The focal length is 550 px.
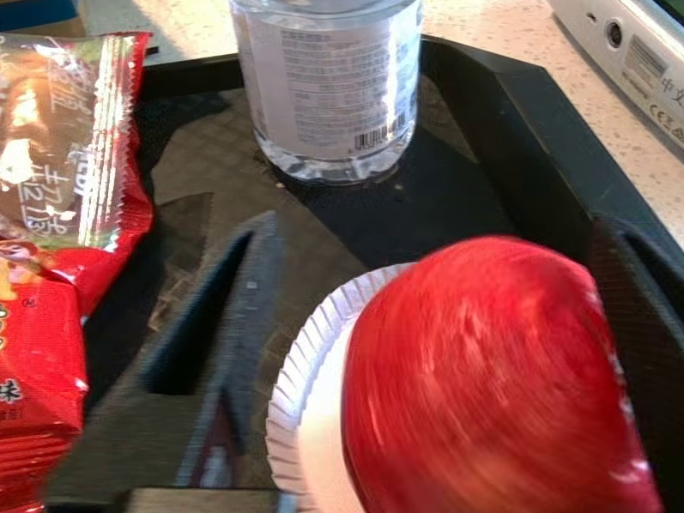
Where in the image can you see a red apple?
[491, 398]

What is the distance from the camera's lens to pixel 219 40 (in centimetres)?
31.2

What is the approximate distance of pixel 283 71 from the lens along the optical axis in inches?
7.81

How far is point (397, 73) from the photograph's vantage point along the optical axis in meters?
0.205

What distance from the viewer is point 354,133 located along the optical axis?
8.56 inches

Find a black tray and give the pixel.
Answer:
(517, 141)

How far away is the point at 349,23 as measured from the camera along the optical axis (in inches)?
7.08

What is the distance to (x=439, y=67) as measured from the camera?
0.271 metres

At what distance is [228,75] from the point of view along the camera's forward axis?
0.900 feet

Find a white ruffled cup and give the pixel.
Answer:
[306,416]

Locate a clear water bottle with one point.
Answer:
(328,55)

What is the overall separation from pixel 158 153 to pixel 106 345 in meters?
0.095

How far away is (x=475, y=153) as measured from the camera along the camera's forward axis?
0.255 meters

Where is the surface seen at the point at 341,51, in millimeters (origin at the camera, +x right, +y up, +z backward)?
(0, 70, -188)

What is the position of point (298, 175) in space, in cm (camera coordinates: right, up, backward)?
(-1.9, 3.5, -24.0)
